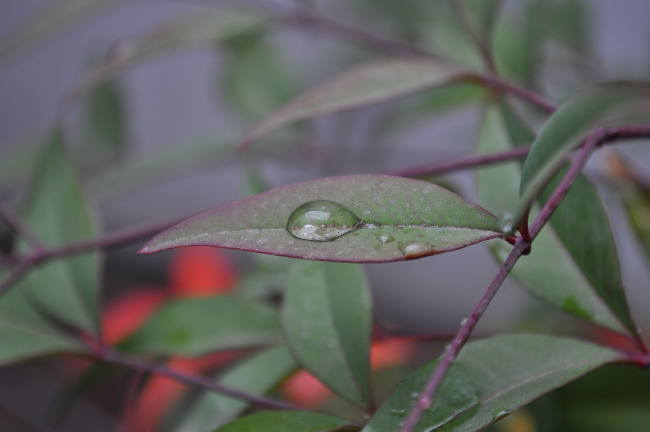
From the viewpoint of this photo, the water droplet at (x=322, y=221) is 6.5 cm away.
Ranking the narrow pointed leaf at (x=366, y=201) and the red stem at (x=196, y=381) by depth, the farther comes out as the red stem.
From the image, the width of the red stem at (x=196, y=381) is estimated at 0.1 cm.
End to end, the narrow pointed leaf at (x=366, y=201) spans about 3.4 cm.
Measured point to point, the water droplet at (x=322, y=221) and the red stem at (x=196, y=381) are 3.4 cm apart.
